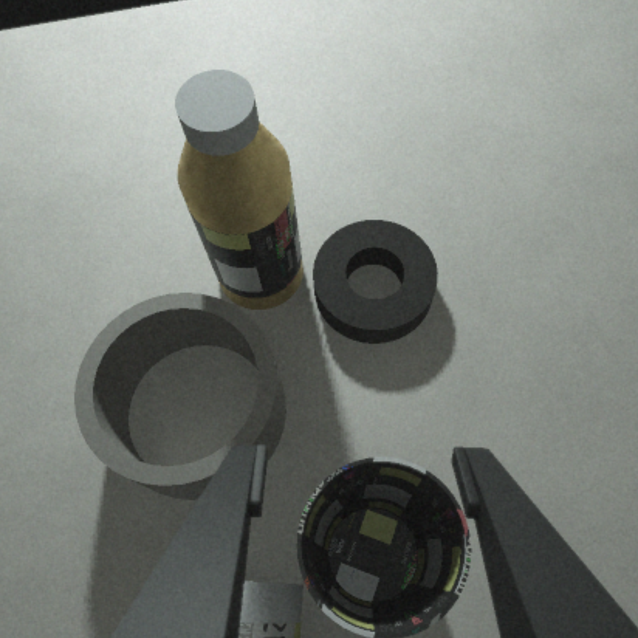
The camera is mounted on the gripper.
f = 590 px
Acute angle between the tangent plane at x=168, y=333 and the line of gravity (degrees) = 0
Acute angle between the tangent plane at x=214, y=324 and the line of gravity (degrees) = 0
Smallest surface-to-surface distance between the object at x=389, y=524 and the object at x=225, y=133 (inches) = 4.4
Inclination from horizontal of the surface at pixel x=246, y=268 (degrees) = 90
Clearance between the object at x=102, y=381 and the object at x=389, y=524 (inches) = 1.6
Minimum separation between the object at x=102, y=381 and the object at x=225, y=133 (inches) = 0.7
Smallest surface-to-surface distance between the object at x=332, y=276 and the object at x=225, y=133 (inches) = 0.3
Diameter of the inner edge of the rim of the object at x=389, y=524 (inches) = 2.3
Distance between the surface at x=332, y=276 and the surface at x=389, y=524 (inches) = 5.2
